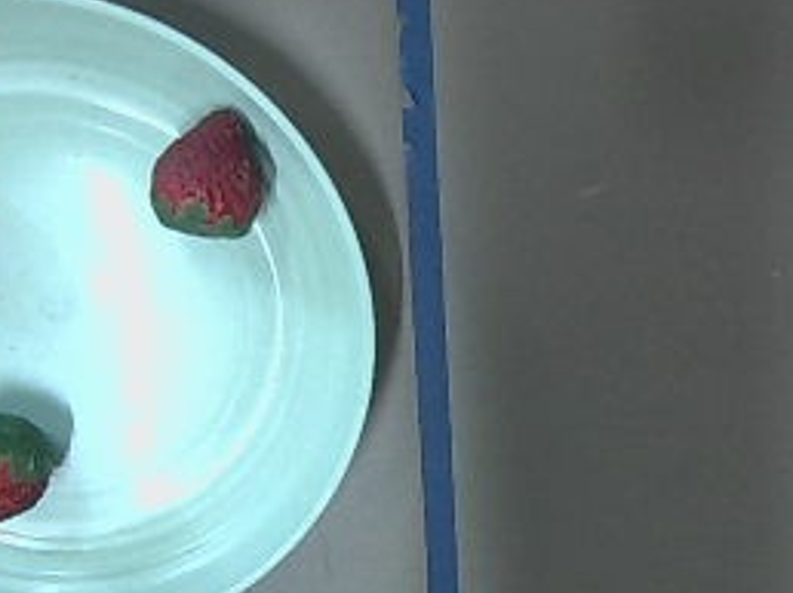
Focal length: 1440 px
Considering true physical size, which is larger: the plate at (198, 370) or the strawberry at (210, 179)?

The plate.

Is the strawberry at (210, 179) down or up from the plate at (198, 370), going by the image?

Up.

